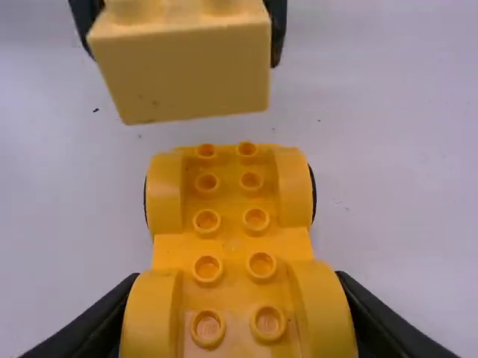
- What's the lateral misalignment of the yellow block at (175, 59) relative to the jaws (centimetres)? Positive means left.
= 1.2
